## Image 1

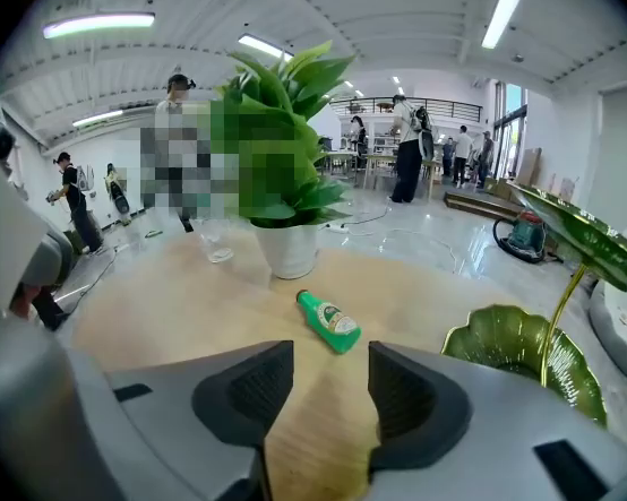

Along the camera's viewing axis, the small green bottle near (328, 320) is 16.9 cm out.
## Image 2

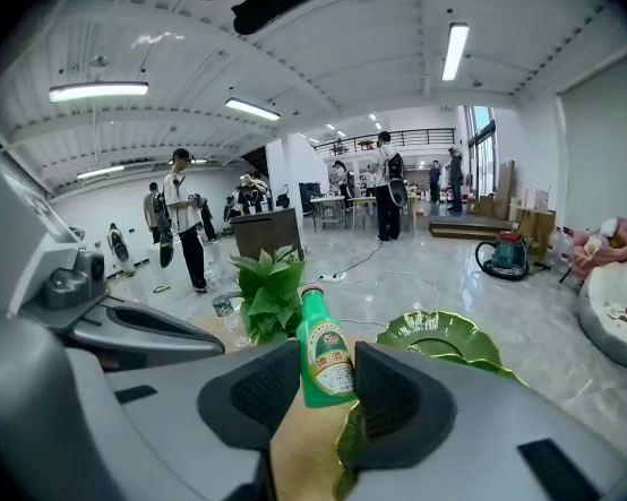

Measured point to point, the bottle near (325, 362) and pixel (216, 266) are 320.7 cm apart.
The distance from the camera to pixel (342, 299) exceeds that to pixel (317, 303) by 133.1 cm.
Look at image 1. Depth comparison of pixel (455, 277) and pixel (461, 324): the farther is pixel (455, 277).
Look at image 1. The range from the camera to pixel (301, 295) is 21.6 cm.
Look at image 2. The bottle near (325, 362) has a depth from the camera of 9.2 cm.
